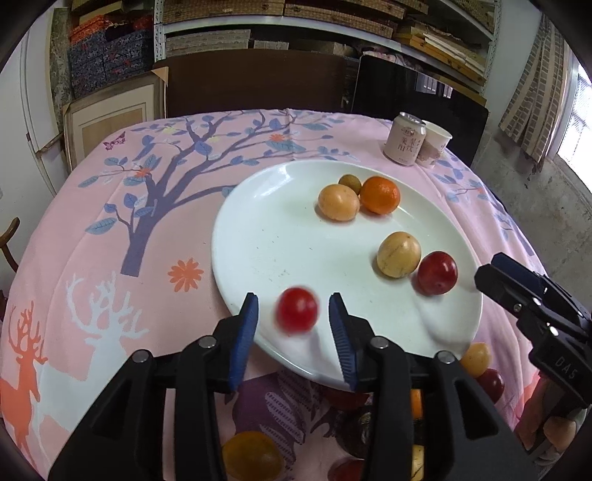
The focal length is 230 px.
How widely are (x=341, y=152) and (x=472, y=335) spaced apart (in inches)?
12.83

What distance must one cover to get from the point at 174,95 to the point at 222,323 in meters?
1.089

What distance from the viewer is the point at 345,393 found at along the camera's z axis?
0.391ft

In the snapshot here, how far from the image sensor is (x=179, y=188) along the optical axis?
9.92 inches

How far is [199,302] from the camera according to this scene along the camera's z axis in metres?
0.169

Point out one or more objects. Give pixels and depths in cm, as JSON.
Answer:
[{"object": "small red tomato", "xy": [297, 310], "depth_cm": 13.2}, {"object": "white plate", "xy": [259, 237], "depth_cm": 20.5}]

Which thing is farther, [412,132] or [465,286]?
[412,132]

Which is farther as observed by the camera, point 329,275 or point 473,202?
point 473,202

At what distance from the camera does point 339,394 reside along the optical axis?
12.0cm

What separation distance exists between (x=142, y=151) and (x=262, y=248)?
0.306 m

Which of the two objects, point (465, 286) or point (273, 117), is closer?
point (465, 286)

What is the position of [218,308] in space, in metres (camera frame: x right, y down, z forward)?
(-0.058, 0.051, 0.168)

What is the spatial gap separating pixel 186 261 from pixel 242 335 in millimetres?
131

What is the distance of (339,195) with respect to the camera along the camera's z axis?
22.1 cm

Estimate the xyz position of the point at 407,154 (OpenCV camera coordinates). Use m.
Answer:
(0.209, -0.162, 0.351)

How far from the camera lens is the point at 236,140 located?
1.136ft

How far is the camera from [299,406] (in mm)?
128

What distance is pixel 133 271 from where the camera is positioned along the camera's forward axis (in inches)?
6.92
